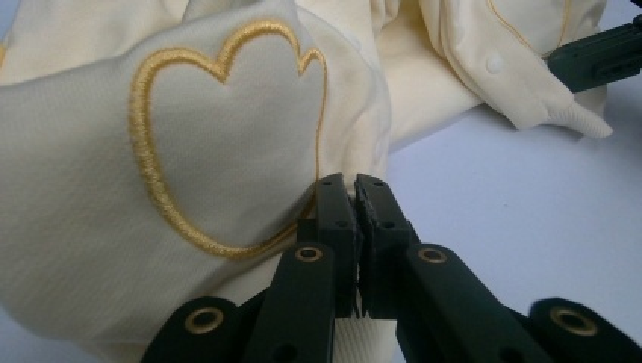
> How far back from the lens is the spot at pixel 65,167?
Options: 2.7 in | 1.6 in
2.7 in
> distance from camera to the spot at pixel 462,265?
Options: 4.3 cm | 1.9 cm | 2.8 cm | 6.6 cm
6.6 cm
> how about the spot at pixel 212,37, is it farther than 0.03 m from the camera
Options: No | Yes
Yes
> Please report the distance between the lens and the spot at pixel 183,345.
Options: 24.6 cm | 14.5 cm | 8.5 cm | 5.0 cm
5.0 cm
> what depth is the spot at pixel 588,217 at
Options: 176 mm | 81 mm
176 mm
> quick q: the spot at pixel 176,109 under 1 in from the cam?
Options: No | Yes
No
